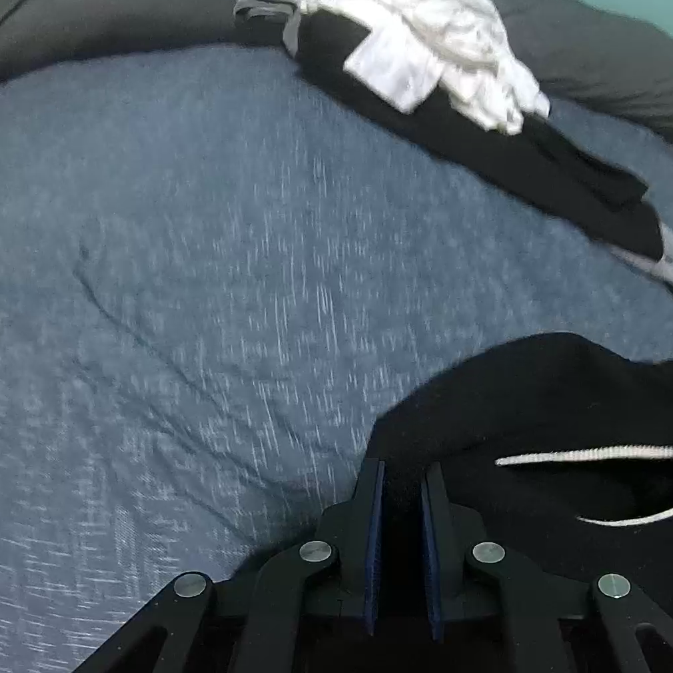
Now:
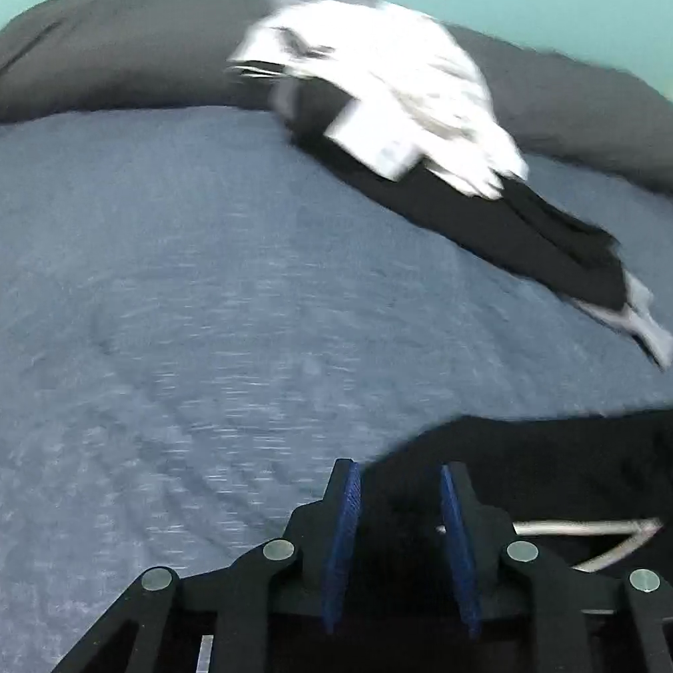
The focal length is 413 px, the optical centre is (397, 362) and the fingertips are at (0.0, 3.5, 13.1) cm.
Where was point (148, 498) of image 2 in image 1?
[134, 458]
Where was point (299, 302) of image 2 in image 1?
[308, 234]
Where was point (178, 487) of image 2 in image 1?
[169, 445]
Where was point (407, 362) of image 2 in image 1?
[430, 299]
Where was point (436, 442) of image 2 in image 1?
[464, 386]
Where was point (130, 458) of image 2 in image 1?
[113, 413]
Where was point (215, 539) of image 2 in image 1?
[212, 505]
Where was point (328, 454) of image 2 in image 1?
[342, 401]
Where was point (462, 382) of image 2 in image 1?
[490, 321]
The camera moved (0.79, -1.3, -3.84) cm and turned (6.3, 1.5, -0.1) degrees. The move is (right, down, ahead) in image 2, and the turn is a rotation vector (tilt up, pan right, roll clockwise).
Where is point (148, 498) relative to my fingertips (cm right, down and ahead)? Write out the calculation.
In image 1: (134, 458)
Lens distortion: too large to triangulate
Depth by eye: about 22.3 cm
Right of the camera: about -16.2 cm
Down from the camera: about 8.8 cm
From the fingertips = (right, down, depth) - fingertips = (-16.2, 8.8, 22.3) - (0.0, 3.5, 13.1) = (-16.2, 5.3, 9.2) cm
Would closing now pinch that exact spot? no
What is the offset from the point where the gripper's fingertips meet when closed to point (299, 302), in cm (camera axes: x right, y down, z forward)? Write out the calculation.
In image 1: (308, 234)
Lens distortion: too large to triangulate
Depth by eye: about 35.0 cm
Right of the camera: about -8.5 cm
Down from the camera: about -5.3 cm
From the fingertips = (right, down, depth) - fingertips = (-8.5, -5.3, 35.0) - (0.0, 3.5, 13.1) = (-8.5, -8.8, 21.9) cm
Would closing now pinch that exact spot? no
